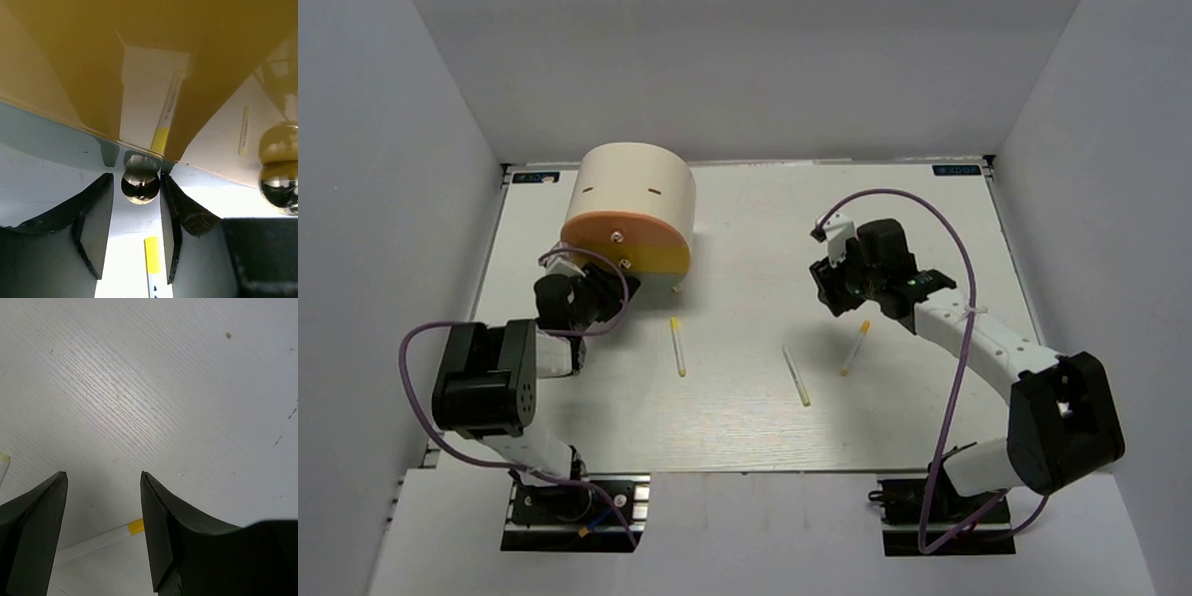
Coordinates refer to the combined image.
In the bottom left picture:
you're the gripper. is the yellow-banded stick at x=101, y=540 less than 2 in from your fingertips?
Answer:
no
